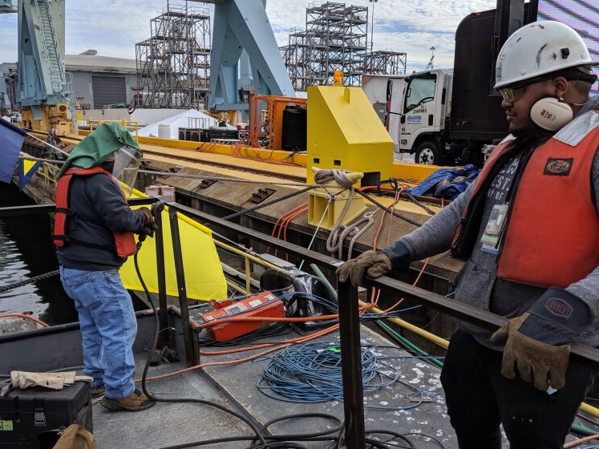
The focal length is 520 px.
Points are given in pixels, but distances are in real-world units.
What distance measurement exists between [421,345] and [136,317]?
343 cm

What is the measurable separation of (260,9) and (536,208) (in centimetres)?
2585

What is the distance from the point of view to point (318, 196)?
23.9 ft

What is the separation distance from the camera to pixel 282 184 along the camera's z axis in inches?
276

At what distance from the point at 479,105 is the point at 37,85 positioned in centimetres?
2475

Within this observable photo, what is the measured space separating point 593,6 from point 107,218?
8.37 meters

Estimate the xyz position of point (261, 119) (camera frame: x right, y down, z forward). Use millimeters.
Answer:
(-1521, -4217, 21315)

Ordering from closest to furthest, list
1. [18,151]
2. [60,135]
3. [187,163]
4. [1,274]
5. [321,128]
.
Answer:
[18,151] → [321,128] → [1,274] → [187,163] → [60,135]

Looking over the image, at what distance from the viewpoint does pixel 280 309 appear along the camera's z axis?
13.4 ft

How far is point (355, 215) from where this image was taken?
7111mm

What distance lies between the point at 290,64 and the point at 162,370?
5709cm

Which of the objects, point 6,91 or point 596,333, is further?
point 6,91

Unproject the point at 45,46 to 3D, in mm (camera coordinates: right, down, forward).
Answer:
(-12310, -8631, 25755)

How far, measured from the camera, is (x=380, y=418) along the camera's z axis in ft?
9.40

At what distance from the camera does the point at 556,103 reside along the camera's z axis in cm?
162

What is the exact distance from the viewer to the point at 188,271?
16.4 feet

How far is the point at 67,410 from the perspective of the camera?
246cm

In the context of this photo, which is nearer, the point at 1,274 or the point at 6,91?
the point at 1,274

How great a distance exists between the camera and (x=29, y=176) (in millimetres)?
7098

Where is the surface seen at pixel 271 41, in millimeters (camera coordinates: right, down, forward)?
(-1317, -8592, 24897)

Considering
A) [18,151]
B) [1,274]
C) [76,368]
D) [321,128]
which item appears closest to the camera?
[76,368]

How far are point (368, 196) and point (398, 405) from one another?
3637 mm

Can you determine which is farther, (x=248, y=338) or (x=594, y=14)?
(x=594, y=14)
